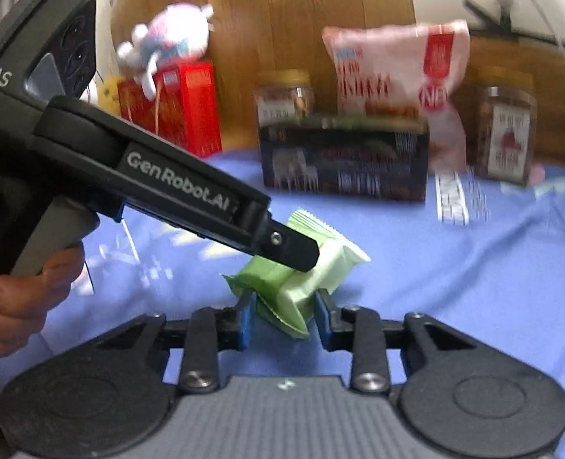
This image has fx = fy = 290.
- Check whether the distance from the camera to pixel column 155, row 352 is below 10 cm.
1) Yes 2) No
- 1)
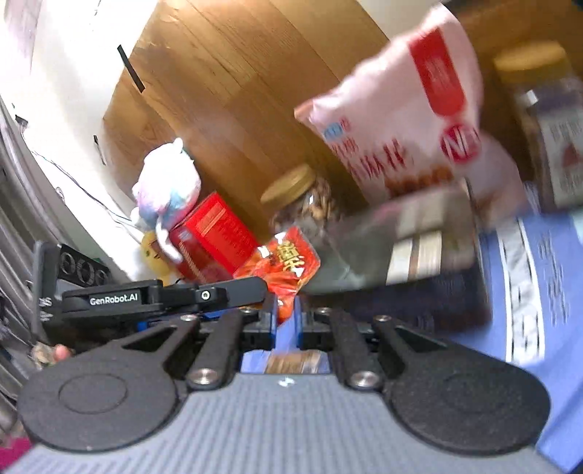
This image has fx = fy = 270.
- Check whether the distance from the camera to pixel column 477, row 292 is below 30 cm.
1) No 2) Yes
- 2)
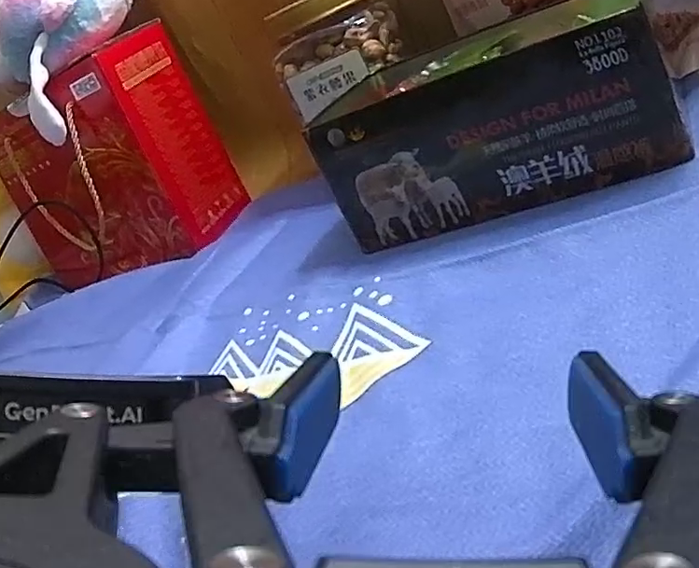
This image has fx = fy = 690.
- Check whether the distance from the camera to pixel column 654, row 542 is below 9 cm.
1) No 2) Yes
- 2)
